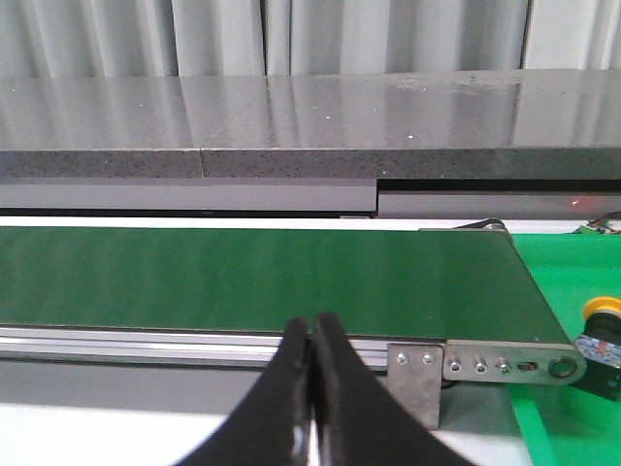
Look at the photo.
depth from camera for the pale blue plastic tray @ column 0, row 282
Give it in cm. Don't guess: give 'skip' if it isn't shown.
skip

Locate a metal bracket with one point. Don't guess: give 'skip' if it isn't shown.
column 485, row 367

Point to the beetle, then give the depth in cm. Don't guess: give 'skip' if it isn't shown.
skip

